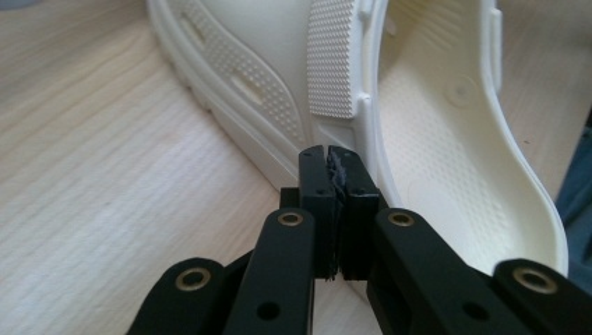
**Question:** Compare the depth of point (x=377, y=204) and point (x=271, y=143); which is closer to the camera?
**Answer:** Point (x=377, y=204)

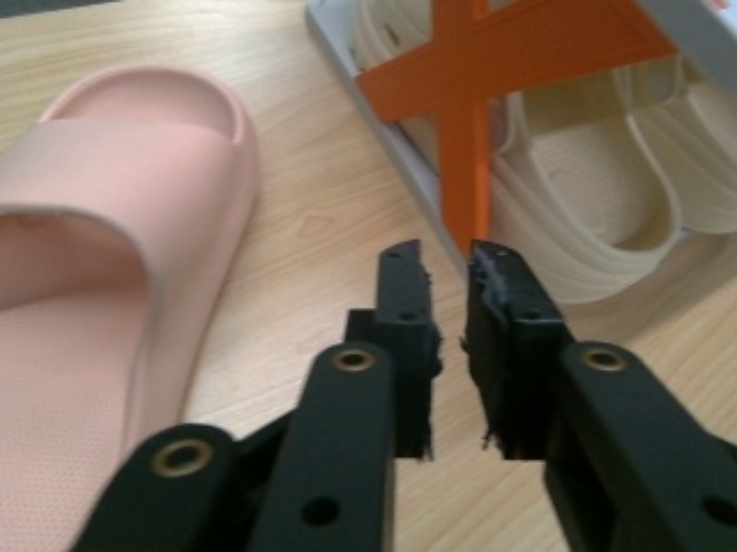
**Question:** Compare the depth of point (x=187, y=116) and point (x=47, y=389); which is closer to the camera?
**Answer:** Point (x=47, y=389)

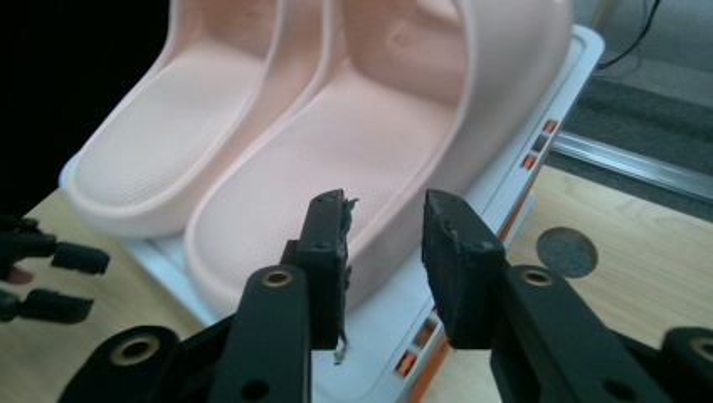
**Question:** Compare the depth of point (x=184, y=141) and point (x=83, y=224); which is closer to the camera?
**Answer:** Point (x=184, y=141)

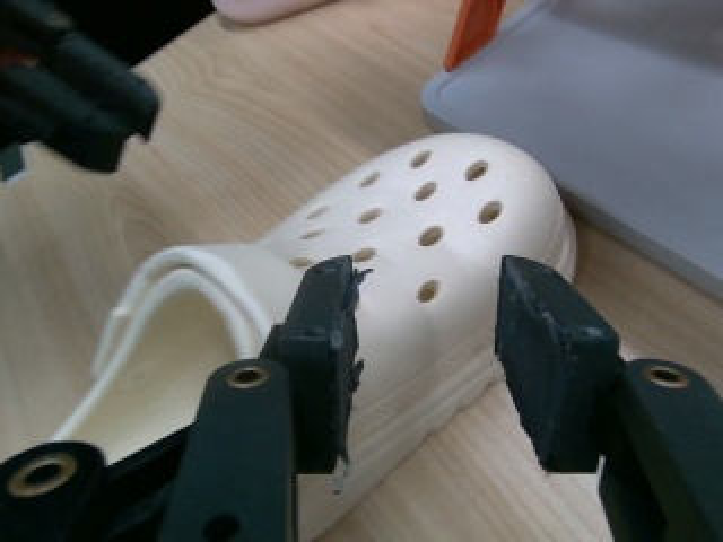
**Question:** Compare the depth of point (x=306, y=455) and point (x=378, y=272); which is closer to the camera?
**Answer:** Point (x=306, y=455)

